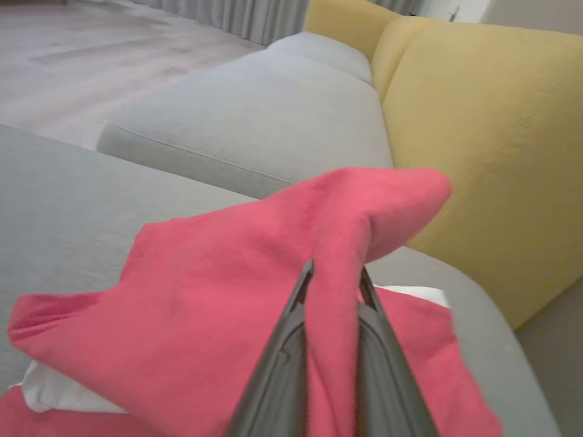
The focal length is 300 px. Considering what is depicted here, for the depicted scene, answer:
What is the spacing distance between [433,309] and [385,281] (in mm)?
72

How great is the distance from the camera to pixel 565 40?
370mm

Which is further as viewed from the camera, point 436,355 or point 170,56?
point 170,56

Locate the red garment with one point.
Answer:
(231, 303)

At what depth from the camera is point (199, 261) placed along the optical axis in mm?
130

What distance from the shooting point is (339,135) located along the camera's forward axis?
666 mm

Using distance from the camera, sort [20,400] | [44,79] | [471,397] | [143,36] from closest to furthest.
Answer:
[20,400], [471,397], [44,79], [143,36]

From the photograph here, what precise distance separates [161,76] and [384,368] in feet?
6.499

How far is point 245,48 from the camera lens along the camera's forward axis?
292.5 cm

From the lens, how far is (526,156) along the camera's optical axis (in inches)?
14.61

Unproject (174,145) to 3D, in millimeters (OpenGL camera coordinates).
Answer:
(-186, 117, -519)

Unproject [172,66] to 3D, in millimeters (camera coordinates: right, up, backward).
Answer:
(-693, 896, -1922)

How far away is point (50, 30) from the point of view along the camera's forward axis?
6.217 ft

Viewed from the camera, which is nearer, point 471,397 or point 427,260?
point 471,397

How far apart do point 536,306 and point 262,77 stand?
2.760 ft

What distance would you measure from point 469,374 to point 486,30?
29.13 inches

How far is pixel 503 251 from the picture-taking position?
0.442m

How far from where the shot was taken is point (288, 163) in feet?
1.746
